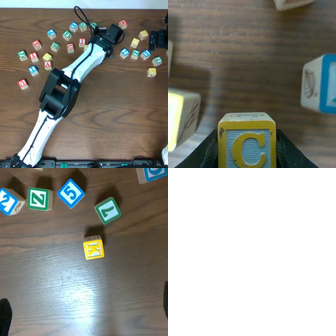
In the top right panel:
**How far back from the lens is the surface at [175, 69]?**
The surface at [175, 69] appears at a camera distance of 0.110 m.

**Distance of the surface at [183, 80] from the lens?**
As far as I can tell, the surface at [183, 80] is 0.110 m from the camera.

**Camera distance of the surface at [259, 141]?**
In camera coordinates, the surface at [259, 141] has a depth of 0.077 m.

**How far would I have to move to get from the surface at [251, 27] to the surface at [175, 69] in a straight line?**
A straight line from the surface at [251, 27] to the surface at [175, 69] would be 0.064 m long.

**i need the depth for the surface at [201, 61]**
The range from the camera to the surface at [201, 61] is 0.111 m.

